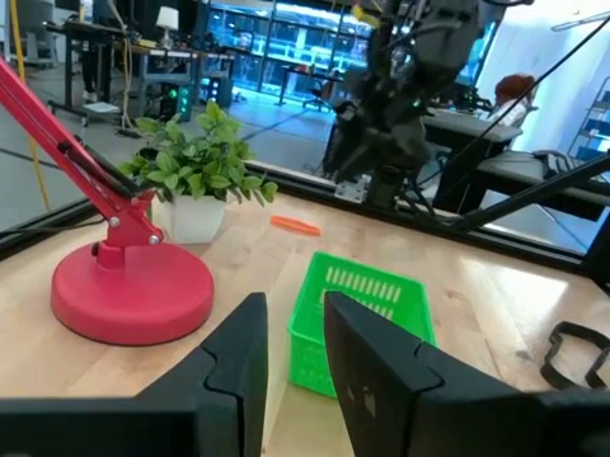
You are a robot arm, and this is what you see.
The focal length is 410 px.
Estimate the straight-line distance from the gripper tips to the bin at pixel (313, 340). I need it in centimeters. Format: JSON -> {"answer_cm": 19.6}
